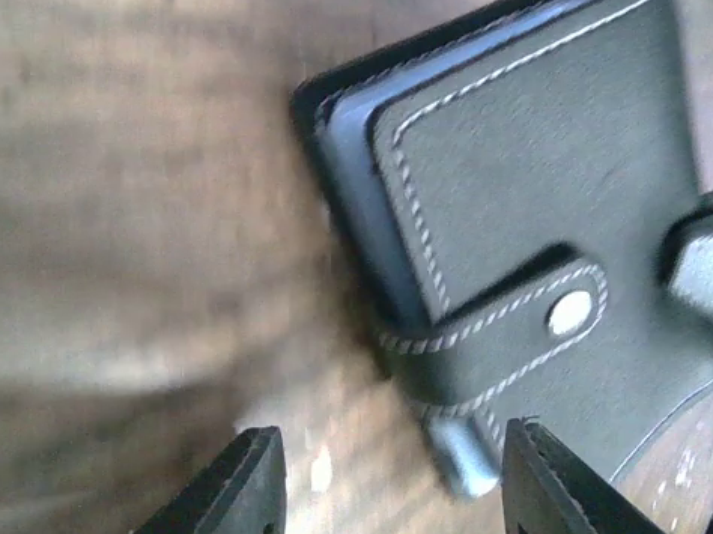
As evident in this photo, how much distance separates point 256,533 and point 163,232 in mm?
44

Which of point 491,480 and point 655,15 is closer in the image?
point 655,15

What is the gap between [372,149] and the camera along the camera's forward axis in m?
0.087

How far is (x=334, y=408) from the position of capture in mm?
114

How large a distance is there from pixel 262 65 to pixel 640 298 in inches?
3.65

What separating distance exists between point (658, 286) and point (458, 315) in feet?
0.192

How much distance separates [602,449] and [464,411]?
4.5 cm

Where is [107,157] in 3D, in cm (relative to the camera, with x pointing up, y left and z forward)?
(1.5, 3.3, 8.0)

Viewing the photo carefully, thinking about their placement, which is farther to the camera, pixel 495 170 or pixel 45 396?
pixel 495 170

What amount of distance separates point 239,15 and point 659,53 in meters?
0.076

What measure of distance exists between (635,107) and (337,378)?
0.077 m

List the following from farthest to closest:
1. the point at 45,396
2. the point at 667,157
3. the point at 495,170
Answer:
the point at 667,157 → the point at 495,170 → the point at 45,396

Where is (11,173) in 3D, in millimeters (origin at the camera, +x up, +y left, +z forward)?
(11, 41, 72)

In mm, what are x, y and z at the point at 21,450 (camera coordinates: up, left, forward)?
(-22, 41, 74)

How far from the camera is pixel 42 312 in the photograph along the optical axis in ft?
0.248

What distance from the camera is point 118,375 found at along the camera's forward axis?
0.083 metres

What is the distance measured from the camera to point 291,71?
0.103m

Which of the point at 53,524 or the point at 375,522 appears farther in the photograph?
the point at 375,522

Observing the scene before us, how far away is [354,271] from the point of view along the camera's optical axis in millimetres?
115

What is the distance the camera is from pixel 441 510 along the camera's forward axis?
141 millimetres

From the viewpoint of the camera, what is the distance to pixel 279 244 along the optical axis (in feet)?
0.337

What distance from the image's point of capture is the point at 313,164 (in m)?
0.101

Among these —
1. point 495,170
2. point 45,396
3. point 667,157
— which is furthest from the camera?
point 667,157
